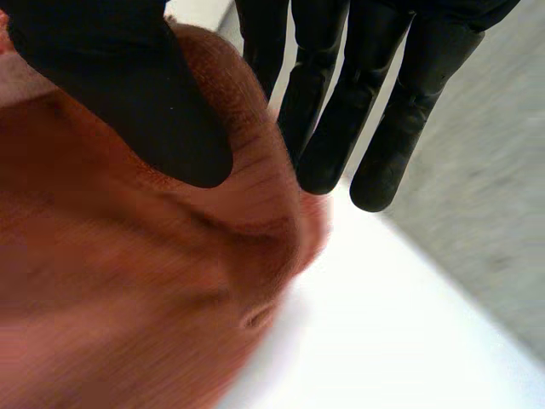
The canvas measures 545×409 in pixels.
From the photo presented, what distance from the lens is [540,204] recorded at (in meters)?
0.474

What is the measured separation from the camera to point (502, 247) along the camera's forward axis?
0.500 meters

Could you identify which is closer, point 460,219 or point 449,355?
point 449,355

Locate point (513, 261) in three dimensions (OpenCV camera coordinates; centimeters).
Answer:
(36.1, 8.8, 49.3)

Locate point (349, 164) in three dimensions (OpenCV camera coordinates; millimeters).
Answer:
(152, -72, 638)

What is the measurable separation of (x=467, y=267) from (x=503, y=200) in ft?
0.381

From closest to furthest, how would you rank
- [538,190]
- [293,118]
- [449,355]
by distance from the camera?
[293,118] → [449,355] → [538,190]

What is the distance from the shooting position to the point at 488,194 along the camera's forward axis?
0.510 metres

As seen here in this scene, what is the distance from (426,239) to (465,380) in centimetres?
25.3

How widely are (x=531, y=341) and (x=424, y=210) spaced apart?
0.236m

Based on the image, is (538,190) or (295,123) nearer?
(295,123)

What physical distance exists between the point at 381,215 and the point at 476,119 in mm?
209

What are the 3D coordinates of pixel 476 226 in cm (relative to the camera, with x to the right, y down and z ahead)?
(32.3, 3.8, 52.0)

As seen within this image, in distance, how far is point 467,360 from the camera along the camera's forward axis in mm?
381

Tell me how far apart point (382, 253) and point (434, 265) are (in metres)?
0.147

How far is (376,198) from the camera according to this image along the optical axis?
0.391 feet

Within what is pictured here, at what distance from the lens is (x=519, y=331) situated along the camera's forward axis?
48.9cm

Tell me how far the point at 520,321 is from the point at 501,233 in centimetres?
13.0

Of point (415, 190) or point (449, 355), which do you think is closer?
point (449, 355)

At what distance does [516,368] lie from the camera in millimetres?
427

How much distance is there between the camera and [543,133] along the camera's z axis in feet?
1.546

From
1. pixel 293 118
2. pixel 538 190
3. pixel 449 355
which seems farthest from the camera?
pixel 538 190

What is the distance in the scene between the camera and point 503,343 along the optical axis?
46.0 centimetres
